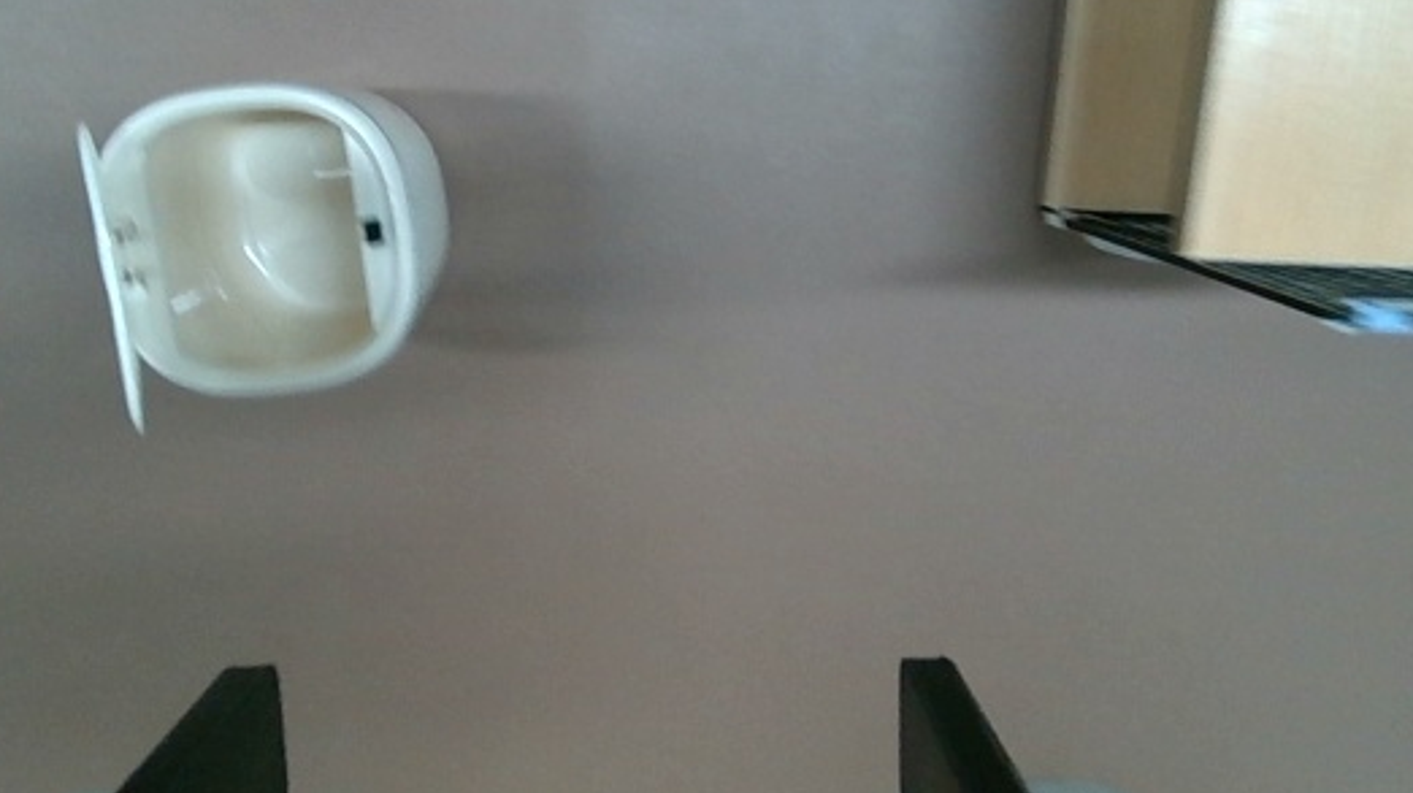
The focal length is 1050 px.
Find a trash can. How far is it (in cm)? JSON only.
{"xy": [272, 228], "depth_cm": 50.8}
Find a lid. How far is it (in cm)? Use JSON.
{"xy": [128, 355], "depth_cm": 45.4}
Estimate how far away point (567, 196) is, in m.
0.577
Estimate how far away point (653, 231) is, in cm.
58.3
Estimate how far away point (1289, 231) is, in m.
0.435
